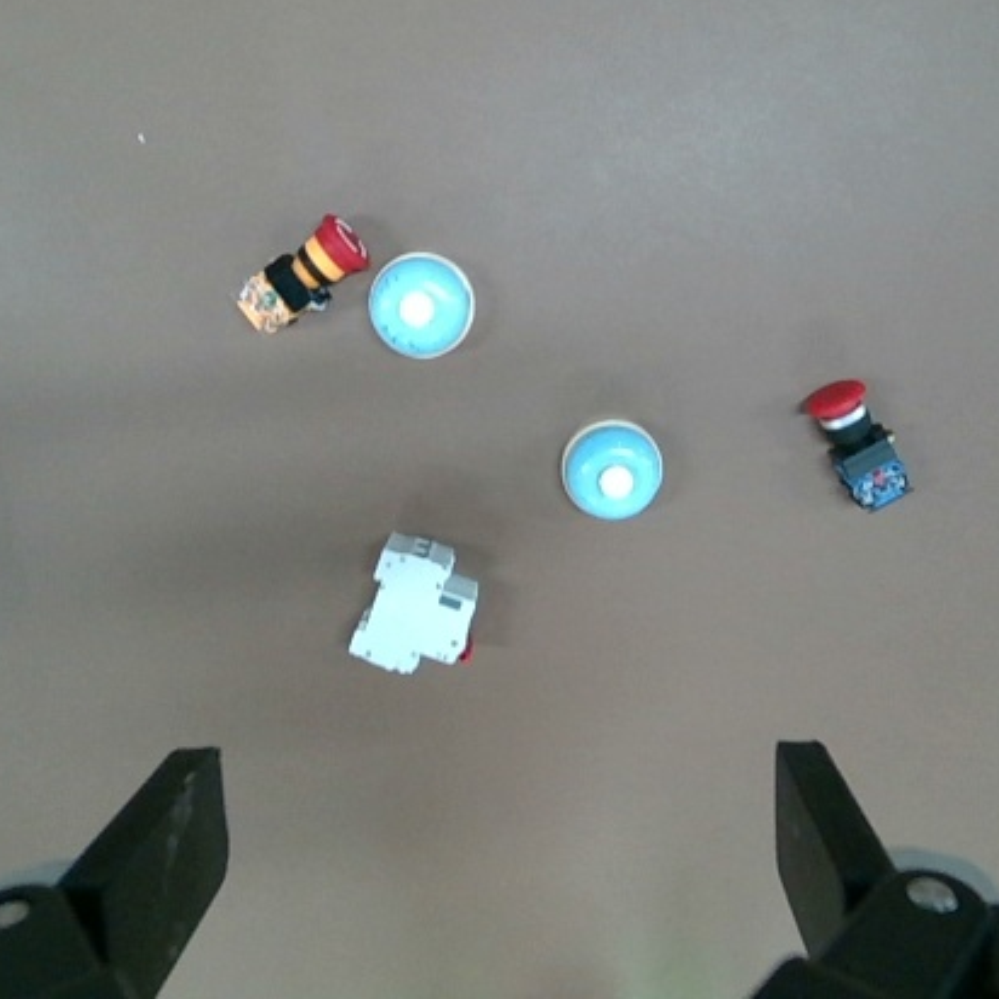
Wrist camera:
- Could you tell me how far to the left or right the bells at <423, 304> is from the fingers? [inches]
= left 2.5
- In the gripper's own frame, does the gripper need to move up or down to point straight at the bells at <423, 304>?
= up
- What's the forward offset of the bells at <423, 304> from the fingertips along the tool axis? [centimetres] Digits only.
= 38.9
